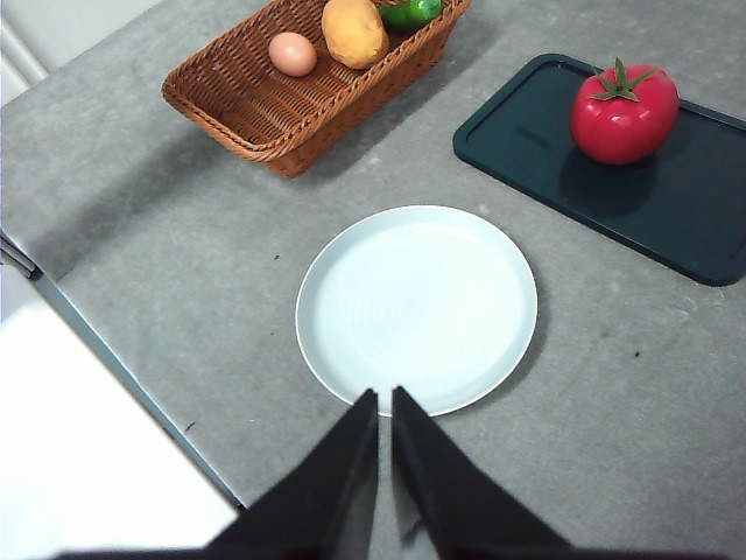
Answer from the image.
Question: For the log: distance between the bare plate seen at [415, 306] and the tomato seen at [624, 111] (millimeters)? Digits only.
Answer: 218

Question: gripper aperture needed for the tomato seen at [624, 111] (millimeters)? Digits only.
Answer: 77

